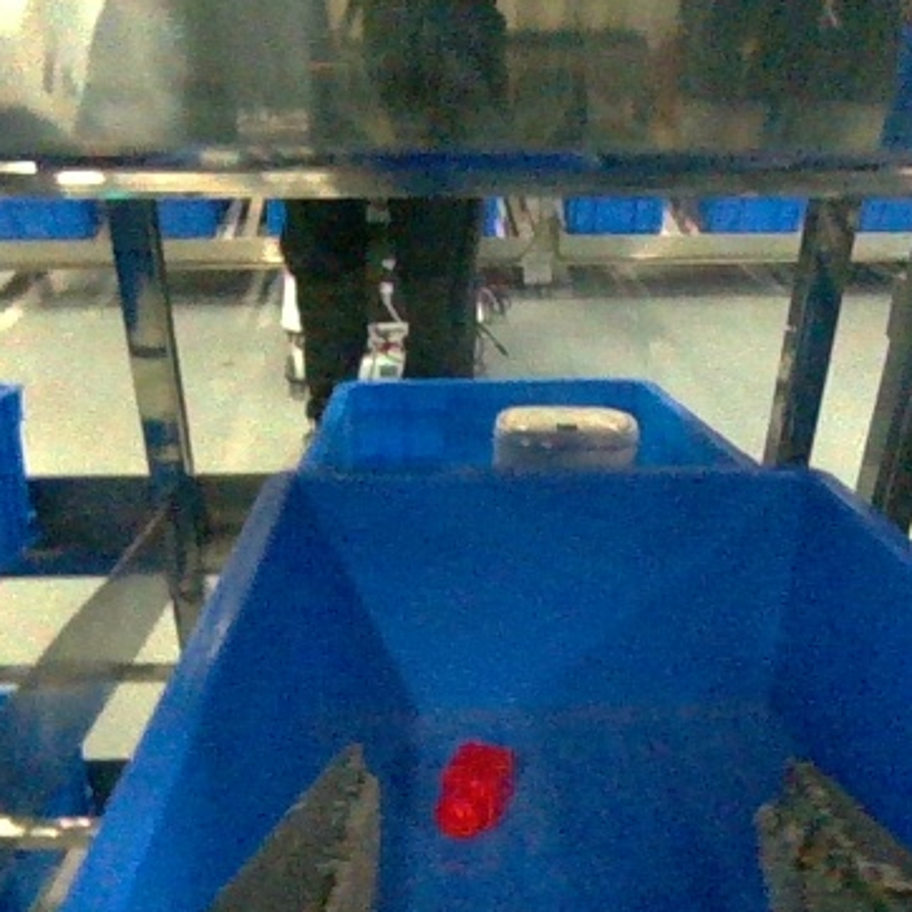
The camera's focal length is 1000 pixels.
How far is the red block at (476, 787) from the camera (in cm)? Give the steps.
Actual size ≈ 5.6 cm
Edges: (468, 839), (483, 745)
Apparent size = √((483 - 468)² + (839 - 745)²) = 95 px
Depth = focal length × actual size / apparent size = 1000 × 5.6 / 95 = 58.9 cm
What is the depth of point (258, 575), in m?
0.495
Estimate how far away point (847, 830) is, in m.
0.084
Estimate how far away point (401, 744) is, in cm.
66.0
